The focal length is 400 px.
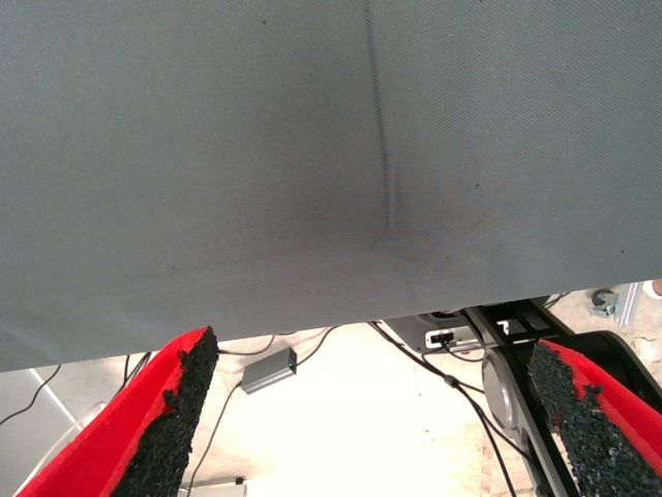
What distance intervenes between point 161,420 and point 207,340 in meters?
0.024

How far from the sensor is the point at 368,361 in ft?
4.853

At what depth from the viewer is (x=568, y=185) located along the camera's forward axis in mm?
216

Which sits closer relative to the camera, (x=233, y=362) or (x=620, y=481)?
(x=620, y=481)

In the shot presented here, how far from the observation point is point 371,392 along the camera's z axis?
5.150 ft

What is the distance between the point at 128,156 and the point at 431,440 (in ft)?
6.082

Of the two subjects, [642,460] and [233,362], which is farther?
[233,362]

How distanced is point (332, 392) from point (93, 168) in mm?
1489

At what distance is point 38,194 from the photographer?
20.3 cm

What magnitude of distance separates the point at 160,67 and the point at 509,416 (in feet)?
1.821

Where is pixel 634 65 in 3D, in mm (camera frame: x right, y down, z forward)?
(139, -87, 186)

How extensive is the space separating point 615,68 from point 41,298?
33.0 cm

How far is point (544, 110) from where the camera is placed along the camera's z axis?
0.639ft

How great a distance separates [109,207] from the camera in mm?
209

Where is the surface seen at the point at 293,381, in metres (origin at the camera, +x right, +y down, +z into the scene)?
(-0.169, 0.488, 1.522)

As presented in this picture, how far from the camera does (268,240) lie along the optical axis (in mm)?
224

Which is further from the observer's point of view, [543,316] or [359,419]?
[359,419]

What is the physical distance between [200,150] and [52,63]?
6.9 cm

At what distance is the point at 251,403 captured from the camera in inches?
62.43

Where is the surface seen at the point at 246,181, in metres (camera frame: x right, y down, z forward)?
(-0.047, -0.036, 0.205)

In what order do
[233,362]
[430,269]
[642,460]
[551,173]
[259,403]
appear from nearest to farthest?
[642,460] < [551,173] < [430,269] < [233,362] < [259,403]

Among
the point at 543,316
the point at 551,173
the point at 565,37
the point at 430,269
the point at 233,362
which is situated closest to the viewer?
the point at 565,37

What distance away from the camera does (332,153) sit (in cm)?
20.0
